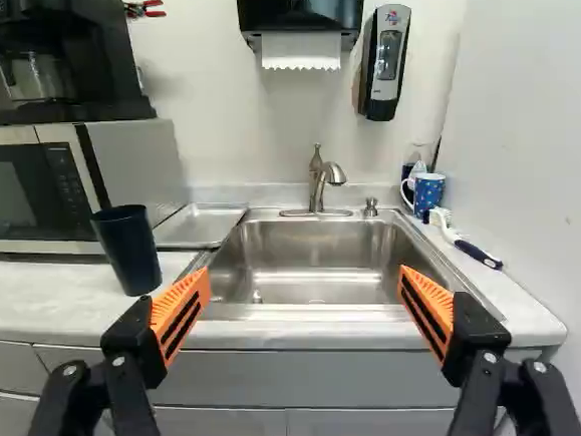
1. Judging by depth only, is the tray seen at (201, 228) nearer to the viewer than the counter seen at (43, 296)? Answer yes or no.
no
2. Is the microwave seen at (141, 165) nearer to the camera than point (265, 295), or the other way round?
the microwave seen at (141, 165)
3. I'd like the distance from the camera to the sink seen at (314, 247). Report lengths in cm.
roughly 84.0 cm
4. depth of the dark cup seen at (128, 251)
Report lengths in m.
roughly 0.459 m
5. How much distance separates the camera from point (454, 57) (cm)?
roughly 72.6 cm
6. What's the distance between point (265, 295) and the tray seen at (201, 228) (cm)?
roughly 29.7 cm
